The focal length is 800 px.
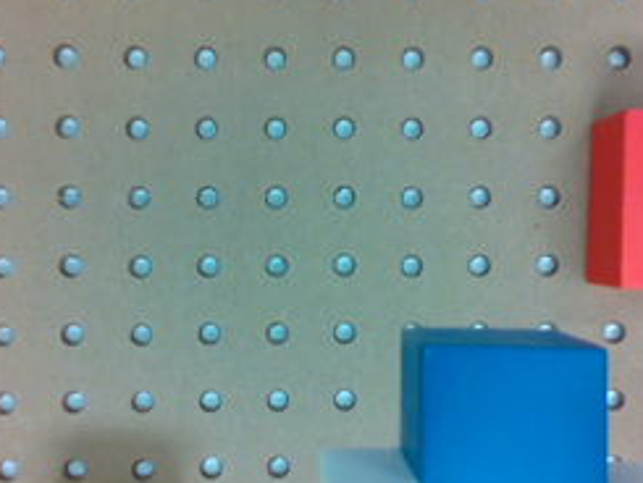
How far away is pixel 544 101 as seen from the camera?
0.302 meters

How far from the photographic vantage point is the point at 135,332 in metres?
0.296

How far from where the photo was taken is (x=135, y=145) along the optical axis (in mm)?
294

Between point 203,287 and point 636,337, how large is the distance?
0.163 meters

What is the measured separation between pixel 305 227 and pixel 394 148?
0.044 m

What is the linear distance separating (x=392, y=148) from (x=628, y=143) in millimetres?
80

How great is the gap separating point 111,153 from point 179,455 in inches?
4.51

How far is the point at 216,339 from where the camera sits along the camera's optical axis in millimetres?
298

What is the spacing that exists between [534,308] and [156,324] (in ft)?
0.463

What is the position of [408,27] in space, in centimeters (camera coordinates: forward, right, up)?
(29.9, 3.2, 7.8)

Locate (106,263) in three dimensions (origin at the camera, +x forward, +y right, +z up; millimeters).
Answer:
(295, -79, -8)

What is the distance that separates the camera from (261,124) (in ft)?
0.974

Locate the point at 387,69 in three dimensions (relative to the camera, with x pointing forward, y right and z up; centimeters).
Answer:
(29.9, 2.4, 6.3)

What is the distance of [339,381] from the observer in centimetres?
30.0

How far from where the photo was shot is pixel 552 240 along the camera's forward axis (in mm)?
303

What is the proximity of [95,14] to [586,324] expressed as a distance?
214 mm

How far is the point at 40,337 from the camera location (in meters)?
0.294

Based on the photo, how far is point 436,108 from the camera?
11.81 inches
